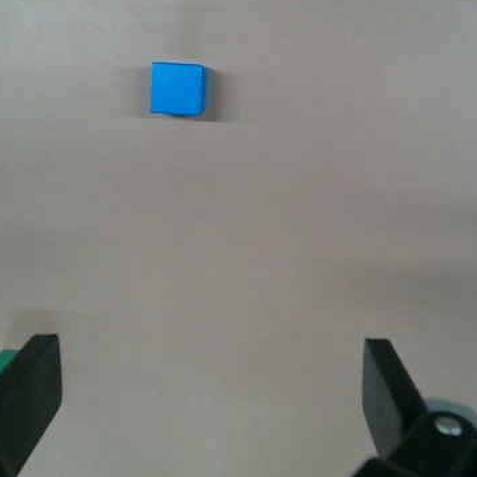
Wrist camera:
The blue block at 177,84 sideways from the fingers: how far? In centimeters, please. 6 centimeters to the left.
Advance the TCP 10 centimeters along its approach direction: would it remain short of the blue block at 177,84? Yes.
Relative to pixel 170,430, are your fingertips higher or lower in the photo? Higher.
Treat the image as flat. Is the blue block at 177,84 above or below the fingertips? Above.
